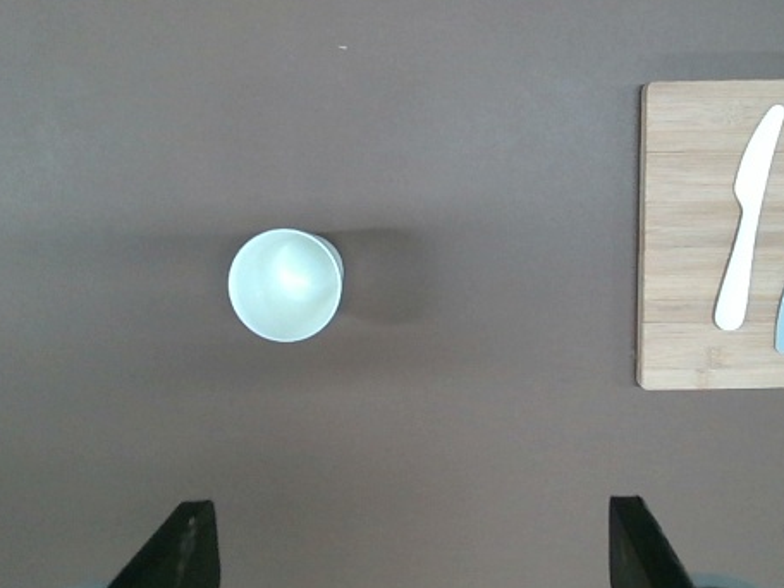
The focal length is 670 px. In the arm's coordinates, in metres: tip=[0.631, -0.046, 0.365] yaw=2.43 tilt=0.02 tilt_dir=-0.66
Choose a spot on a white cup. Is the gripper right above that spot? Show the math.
White cup: at (286, 279)
Going straight down, the gripper lands at: (447, 286)
Offset right in the image ~ -0.128 m
Offset up in the image ~ 0.007 m
Image right, in the arm's axes = (cos(yaw), sin(yaw)) = (cos(2.43), sin(2.43)) = (-0.757, 0.653)
Image up, in the arm's axes = (-sin(yaw), cos(yaw)) = (-0.653, -0.757)
Move = offset right * image right + offset up * image up = -0.128 * (-0.757, 0.653) + 0.007 * (-0.653, -0.757) = (0.092, -0.089) m
New position = tip + move = (0.631, -0.046) + (0.092, -0.089) = (0.723, -0.135) m
Length of the move = sqrt(0.092**2 + (-0.089)**2) = 0.128 m
Lined up (within 0.02 m)? 0.128 >= 0.02, so no
